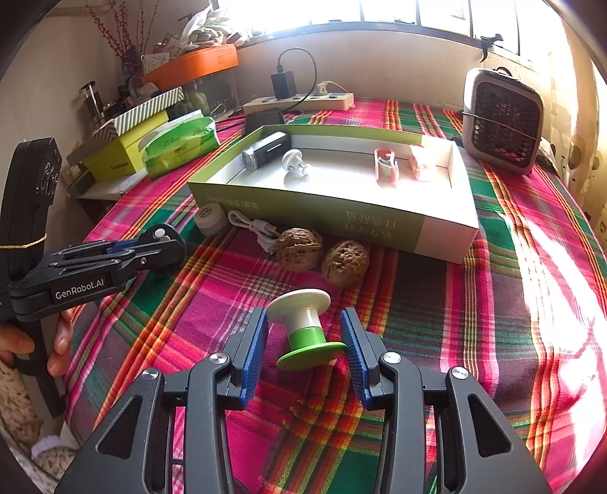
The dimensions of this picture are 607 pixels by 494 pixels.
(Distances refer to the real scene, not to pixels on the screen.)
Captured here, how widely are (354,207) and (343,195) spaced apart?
6.5 cm

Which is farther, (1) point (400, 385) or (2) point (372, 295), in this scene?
(2) point (372, 295)

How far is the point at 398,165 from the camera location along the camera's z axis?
22.9cm

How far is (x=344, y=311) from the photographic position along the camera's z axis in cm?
11.3

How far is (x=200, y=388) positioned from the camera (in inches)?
2.42

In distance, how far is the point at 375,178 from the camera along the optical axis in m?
0.218

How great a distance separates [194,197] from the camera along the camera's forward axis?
205mm

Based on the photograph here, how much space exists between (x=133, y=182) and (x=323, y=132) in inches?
14.52

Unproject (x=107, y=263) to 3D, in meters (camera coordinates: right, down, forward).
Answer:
(-0.113, 0.005, 0.101)

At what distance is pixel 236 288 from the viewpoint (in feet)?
0.514

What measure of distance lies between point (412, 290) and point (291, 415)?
0.103 meters

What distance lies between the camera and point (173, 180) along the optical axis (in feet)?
0.984

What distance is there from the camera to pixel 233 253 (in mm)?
180

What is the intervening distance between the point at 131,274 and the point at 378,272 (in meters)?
0.167

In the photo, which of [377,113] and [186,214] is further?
[377,113]

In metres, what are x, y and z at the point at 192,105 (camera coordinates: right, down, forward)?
(-0.292, -0.402, 0.482)

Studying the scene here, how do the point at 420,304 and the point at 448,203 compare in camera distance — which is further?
the point at 448,203
